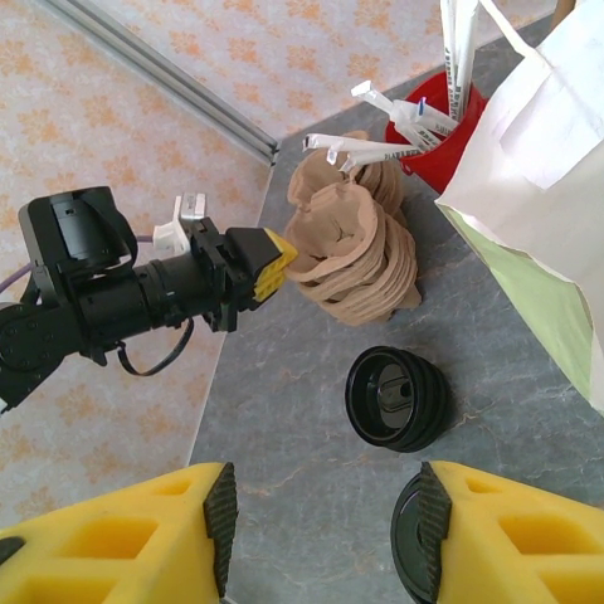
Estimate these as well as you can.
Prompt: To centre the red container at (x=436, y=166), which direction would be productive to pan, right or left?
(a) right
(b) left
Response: (a)

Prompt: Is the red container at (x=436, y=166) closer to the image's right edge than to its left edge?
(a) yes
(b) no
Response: (a)

